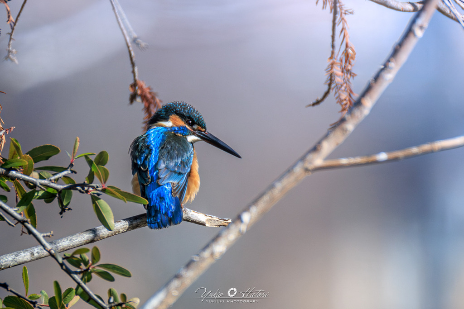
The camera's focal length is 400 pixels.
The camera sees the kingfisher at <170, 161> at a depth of 0.35 m.
